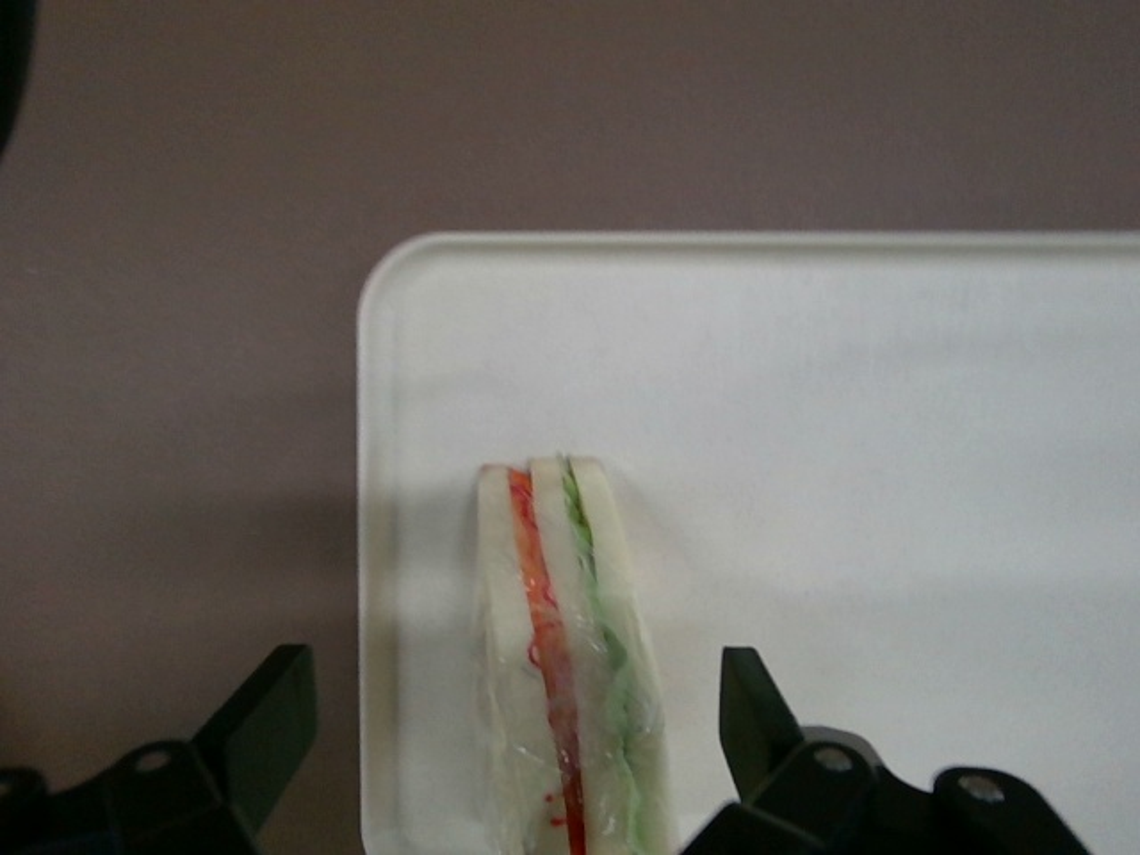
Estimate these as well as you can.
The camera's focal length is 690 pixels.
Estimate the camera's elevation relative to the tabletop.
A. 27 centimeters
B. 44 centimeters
A
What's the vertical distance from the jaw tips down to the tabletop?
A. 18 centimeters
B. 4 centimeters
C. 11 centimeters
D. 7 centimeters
C
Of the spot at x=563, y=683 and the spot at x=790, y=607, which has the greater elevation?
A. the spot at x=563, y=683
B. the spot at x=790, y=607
A
